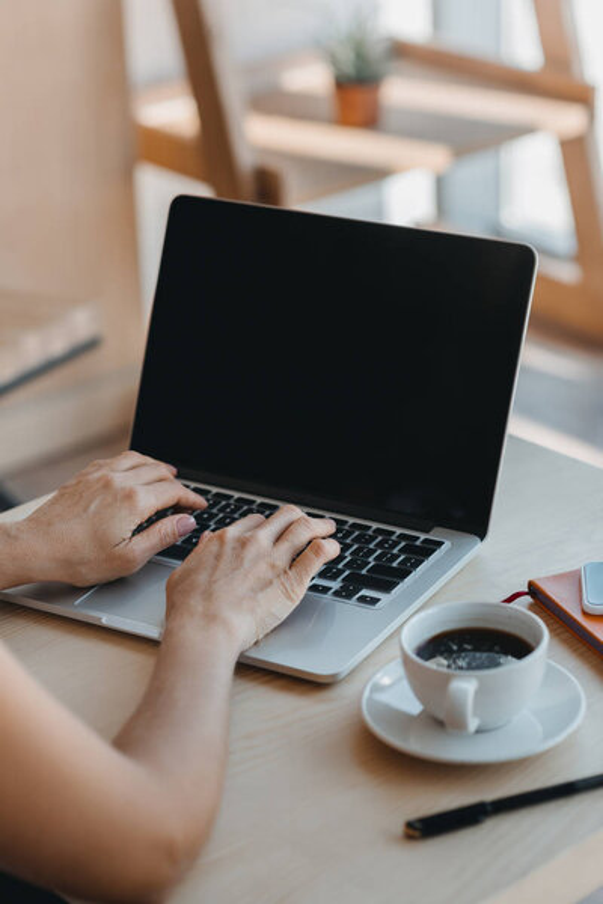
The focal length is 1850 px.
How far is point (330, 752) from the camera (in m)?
1.233
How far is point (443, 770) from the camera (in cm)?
121.2
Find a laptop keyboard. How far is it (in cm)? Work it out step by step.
Location: (341, 574)
Opposite edges: (160, 511), (422, 568)
Size in the image = √((422 − 160)² + (568 − 511)²) = 268 px
True size ≈ 20.8 cm
Distance = focal length × true size ÷ size in the image = 1850 × 20.8 ÷ 268 = 143.6 cm
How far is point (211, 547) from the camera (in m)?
1.367
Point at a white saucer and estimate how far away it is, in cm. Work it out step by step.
Location: (481, 746)
Opposite edges: (364, 717), (581, 720)
Size in the image = √((581 − 364)² + (720 − 717)²) = 217 px
True size ≈ 14.4 cm
Distance = focal length × true size ÷ size in the image = 1850 × 14.4 ÷ 217 = 122.8 cm
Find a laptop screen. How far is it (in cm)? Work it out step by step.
Location: (333, 360)
Opposite edges: (153, 321), (511, 397)
Size in the image = √((511 − 153)² + (397 − 321)²) = 366 px
True size ≈ 30.2 cm
Distance = focal length × true size ÷ size in the image = 1850 × 30.2 ÷ 366 = 152.7 cm
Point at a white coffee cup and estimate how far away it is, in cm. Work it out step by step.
Location: (478, 684)
Opposite edges: (406, 671), (544, 662)
Size in the image = √((544 − 406)² + (671 − 662)²) = 138 px
True size ≈ 9.0 cm
Distance = focal length × true size ÷ size in the image = 1850 × 9.0 ÷ 138 = 120.7 cm
